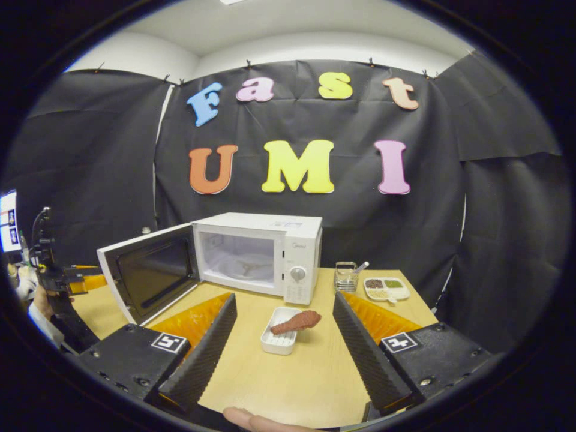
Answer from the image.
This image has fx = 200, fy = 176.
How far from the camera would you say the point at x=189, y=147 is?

1.005 meters

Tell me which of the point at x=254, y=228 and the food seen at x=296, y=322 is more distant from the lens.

the point at x=254, y=228

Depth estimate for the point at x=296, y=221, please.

0.711 meters

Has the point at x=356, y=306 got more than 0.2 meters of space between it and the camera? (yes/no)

no

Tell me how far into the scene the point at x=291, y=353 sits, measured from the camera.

0.313 meters

